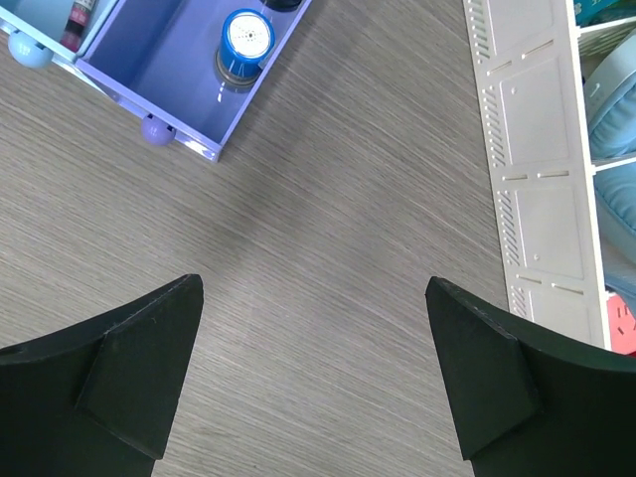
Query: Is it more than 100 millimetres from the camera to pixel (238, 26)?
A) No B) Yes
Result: B) Yes
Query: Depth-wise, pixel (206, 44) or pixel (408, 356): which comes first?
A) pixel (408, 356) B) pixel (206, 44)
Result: B) pixel (206, 44)
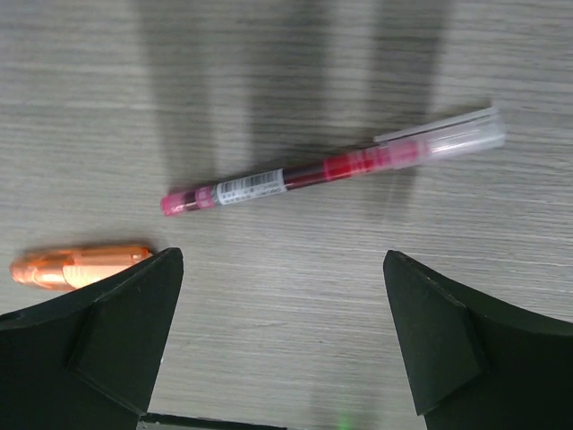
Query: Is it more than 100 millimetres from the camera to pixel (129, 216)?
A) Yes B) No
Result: A) Yes
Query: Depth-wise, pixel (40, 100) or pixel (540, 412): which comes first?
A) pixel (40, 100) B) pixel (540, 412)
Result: B) pixel (540, 412)
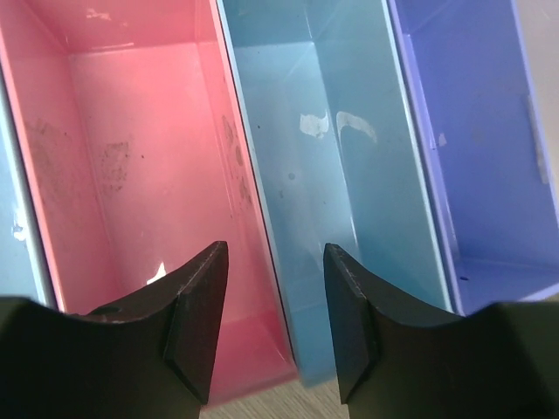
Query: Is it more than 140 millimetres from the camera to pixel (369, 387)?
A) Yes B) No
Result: B) No
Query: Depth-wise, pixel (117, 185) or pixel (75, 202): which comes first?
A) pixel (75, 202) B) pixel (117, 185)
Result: A) pixel (75, 202)
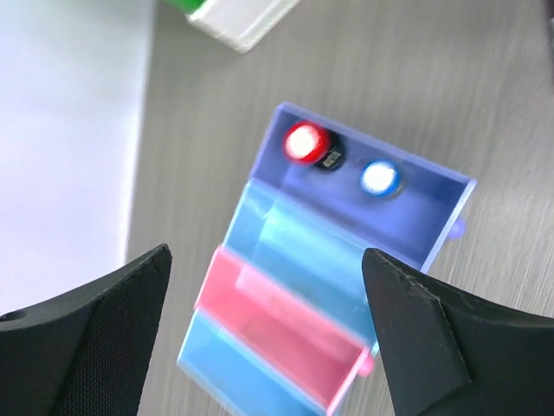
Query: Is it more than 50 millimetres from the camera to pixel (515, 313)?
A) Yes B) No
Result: A) Yes
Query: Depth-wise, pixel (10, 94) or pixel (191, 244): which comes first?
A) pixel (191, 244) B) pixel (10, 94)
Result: B) pixel (10, 94)
